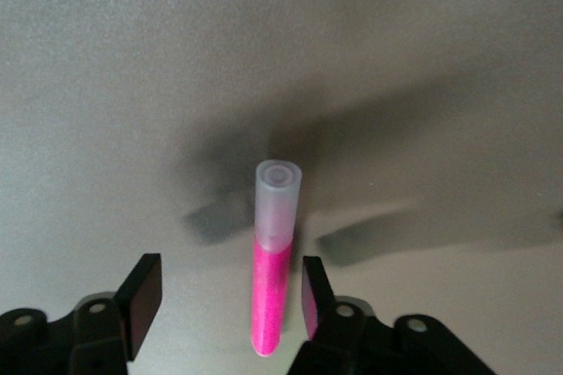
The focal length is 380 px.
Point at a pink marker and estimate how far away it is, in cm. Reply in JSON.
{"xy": [278, 177], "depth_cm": 12.6}
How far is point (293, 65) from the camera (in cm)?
10.8
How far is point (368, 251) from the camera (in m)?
0.152
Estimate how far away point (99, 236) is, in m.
0.186
